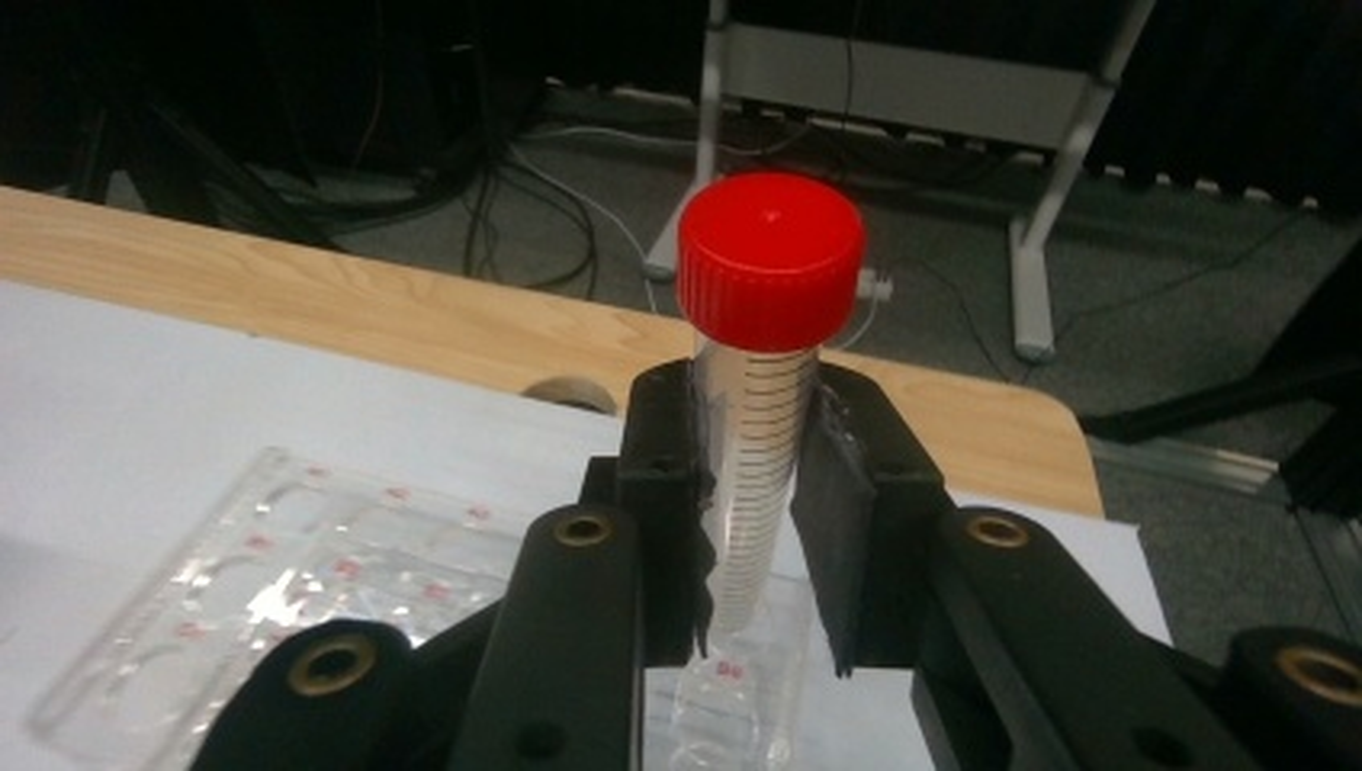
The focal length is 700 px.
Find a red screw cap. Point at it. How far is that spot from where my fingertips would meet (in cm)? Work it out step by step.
Where the fingertips would meet: pixel (735, 425), depth ≈ 11.2 cm
Red screw cap: pixel (772, 232), depth ≈ 6.8 cm
Forward = object depth − fingertip depth = 6.8 − 11.2 = -4.4 cm
Right of the fingertips ≈ 0.0 cm
Down from the fingertips ≈ -2.1 cm
Distance = √(forward² + right² + down²) = √((-4.4)² + 0.0² + (-2.1)²) = 4.9 cm
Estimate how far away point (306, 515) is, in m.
0.18
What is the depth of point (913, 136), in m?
1.93
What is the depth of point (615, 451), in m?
0.30
